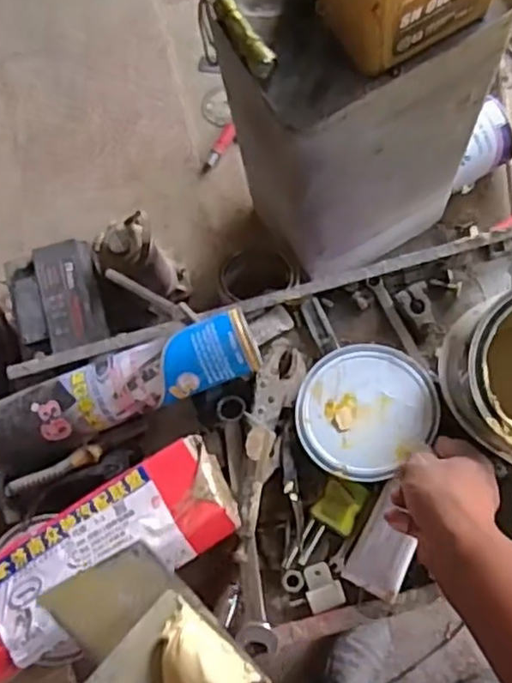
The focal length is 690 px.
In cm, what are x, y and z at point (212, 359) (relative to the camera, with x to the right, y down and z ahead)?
(-4.1, 1.9, 67.7)

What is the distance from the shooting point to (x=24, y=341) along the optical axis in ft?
4.304

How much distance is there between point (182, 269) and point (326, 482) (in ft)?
3.039

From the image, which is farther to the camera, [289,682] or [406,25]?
[289,682]

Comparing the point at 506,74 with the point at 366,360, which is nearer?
the point at 366,360

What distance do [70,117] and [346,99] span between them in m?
0.942

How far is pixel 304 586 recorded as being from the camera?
2.174ft

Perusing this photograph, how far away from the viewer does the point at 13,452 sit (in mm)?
685

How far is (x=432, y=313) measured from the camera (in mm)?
727

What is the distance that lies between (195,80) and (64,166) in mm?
351

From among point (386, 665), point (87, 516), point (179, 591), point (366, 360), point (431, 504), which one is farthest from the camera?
point (386, 665)

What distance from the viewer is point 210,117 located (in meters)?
1.589

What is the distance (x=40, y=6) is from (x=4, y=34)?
10.8 centimetres

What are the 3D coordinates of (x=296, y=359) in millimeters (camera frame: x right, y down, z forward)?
(44, 21, 722)

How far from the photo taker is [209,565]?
0.675m

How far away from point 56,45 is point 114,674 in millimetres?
1602

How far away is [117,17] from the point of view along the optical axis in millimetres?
1684

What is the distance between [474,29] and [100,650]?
0.849 m

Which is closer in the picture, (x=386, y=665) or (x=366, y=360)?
(x=366, y=360)

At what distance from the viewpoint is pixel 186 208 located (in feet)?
5.087

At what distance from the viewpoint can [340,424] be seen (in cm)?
67.8

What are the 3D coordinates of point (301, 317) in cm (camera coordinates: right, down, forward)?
(5.1, -2.4, 73.6)

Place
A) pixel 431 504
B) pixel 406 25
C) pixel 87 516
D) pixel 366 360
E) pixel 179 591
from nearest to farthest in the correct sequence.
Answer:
pixel 179 591
pixel 431 504
pixel 87 516
pixel 366 360
pixel 406 25
